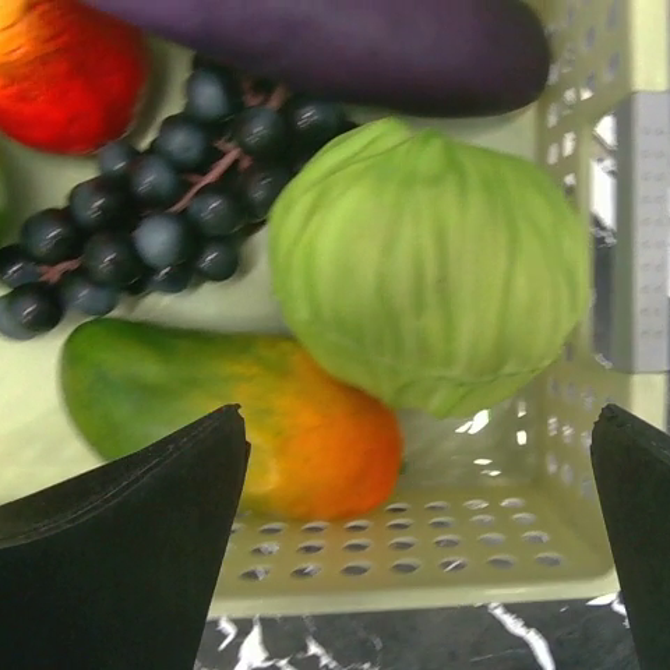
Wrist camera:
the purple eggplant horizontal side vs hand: left
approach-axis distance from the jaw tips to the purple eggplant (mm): 95
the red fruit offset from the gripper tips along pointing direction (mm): 100
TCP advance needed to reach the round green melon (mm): 32
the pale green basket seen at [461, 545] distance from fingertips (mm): 64
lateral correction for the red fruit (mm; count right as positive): -111
